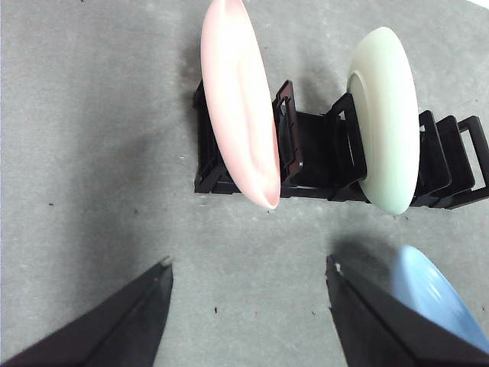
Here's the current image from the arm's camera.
If this photo were rotated 180 degrees, would the pale green plate located at (386, 115) end up left of centre? Answer in JSON. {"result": "yes"}
To hold on to the rack located at (322, 160) for as long as possible while panning, which way should the camera go, right or left? Answer in JSON. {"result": "right"}
